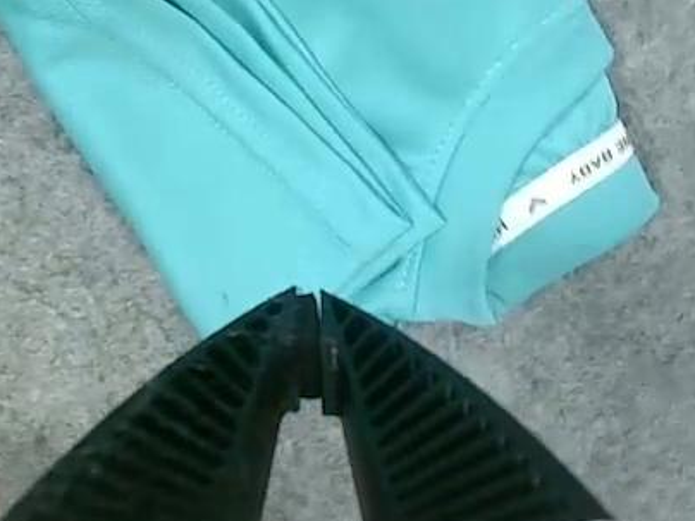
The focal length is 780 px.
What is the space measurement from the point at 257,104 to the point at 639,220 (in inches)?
4.34

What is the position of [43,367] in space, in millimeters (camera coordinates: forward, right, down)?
(239, -90, 32)

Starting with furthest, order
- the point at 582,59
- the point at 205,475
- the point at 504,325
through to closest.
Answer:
the point at 504,325
the point at 582,59
the point at 205,475

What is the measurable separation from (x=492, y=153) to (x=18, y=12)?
12.4 centimetres

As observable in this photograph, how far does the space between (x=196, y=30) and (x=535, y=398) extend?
0.157 m

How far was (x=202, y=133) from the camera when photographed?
0.213 meters

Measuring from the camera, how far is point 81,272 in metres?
0.228

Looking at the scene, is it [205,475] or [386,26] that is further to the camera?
[386,26]

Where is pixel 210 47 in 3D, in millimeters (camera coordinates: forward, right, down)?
(202, -36, -56)

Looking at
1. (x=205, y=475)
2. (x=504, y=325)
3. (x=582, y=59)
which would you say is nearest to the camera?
(x=205, y=475)

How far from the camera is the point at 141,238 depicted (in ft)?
0.735

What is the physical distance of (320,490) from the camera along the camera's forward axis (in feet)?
0.876

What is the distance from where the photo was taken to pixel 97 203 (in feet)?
0.722

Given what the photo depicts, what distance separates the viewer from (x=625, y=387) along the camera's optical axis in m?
0.260

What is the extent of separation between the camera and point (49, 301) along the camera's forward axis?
9.09 inches

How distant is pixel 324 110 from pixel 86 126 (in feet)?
0.207

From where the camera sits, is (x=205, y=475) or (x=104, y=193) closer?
(x=205, y=475)

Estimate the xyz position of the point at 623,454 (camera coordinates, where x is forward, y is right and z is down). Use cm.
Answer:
(27.1, 9.4, 6.6)

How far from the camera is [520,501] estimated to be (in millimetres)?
89

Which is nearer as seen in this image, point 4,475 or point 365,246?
point 365,246

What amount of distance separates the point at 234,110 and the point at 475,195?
0.069 meters

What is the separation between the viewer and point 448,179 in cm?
21.0

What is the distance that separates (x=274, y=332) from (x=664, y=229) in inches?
6.32
